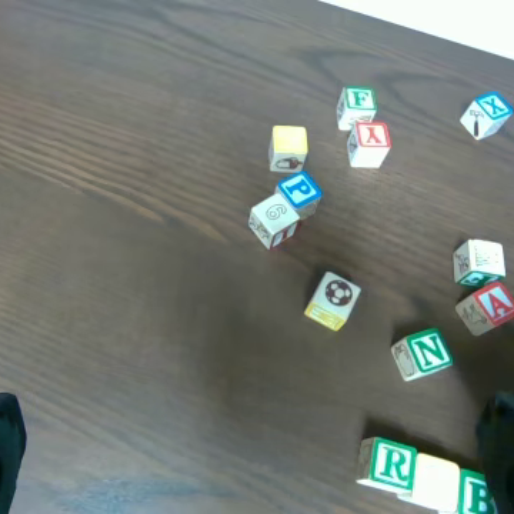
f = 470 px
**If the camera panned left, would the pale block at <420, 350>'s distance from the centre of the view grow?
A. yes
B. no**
A. yes

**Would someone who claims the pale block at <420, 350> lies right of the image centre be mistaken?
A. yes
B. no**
B. no

